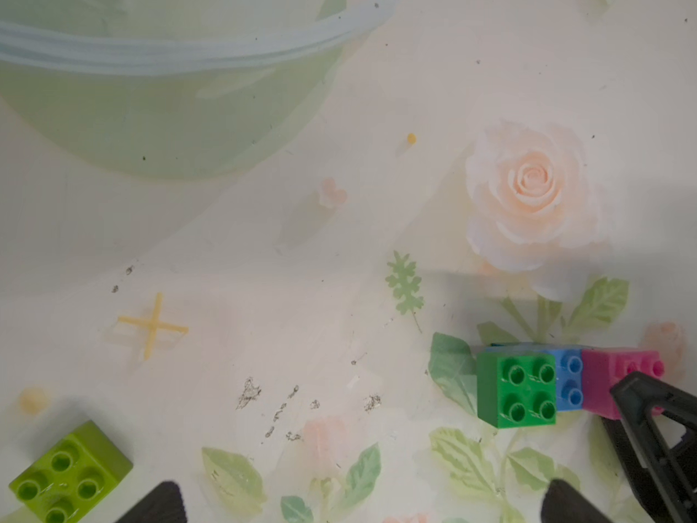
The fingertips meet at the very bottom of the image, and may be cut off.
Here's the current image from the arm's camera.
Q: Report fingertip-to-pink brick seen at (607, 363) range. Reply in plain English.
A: It measures 16.2 cm.
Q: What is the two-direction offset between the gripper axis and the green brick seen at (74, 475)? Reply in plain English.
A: It's 13.4 cm to the left and 5.8 cm down.
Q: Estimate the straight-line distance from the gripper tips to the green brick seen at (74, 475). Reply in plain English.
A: approx 15.5 cm
